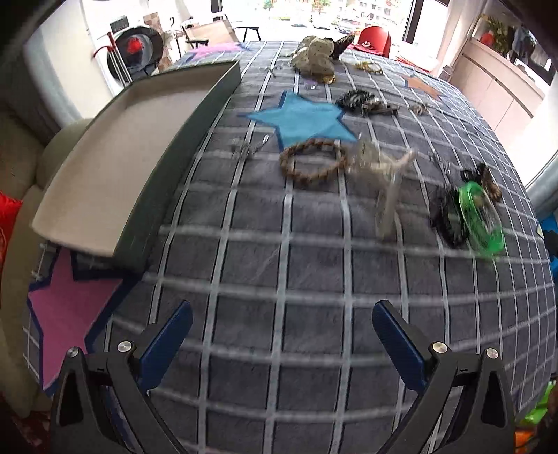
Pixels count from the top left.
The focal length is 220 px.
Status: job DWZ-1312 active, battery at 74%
Less than 8 centimetres from the camera: is that where the grey checked blanket at (279, 265) is? Reply YES or NO. NO
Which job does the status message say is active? DWZ-1312
Order the open tray at (104, 156) and the point at (268, 285) by distance to the camera: which is closest? the point at (268, 285)
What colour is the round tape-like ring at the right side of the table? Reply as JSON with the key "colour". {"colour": "green"}
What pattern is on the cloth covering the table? A light grid of checks
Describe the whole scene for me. A table covered with a dark checked cloth stands in a cluttered room, with a large shallow container on its left side. Various small items, including a brown ring, a white object and a green ring, are scattered towards the back and right. Two dark gripper fingers with blue pads reach in from the bottom of the view.
Which is at a greater distance from the camera, the point at (164, 177) or the point at (136, 213)? the point at (164, 177)
Measure how far the point at (136, 213) and the grey checked blanket at (279, 265) are from each other. A rough figure will do. Don't use digits. ten centimetres
